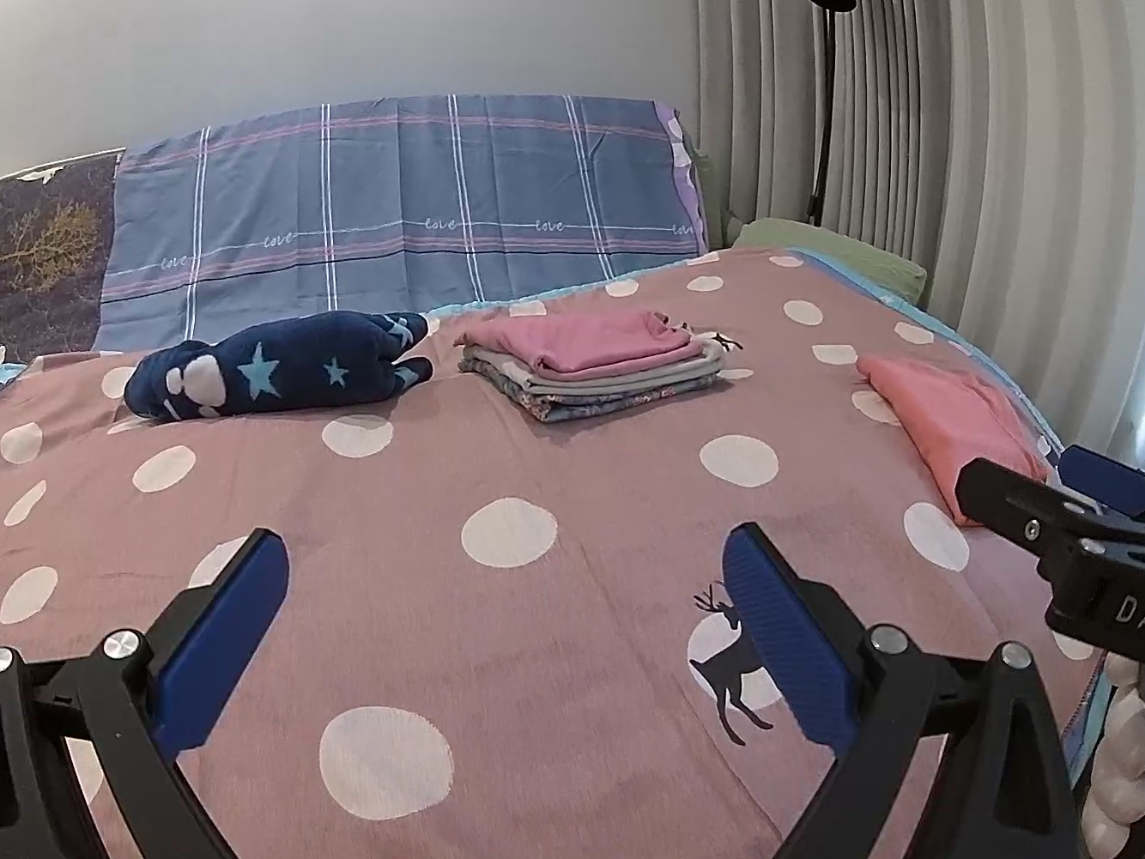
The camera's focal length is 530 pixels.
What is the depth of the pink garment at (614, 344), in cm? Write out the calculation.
Physical span: about 20.8 cm
Edges: (496, 350), (694, 340)
Span in pixels = sqrt((694 - 496)^2 + (350 - 340)^2) = 198 px
Distance = focal length * physical span / span in pixels = 530 * 20.8 / 198 = 55.7 cm
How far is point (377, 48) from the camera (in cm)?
113.7
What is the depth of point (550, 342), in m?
0.522
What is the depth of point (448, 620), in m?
0.287
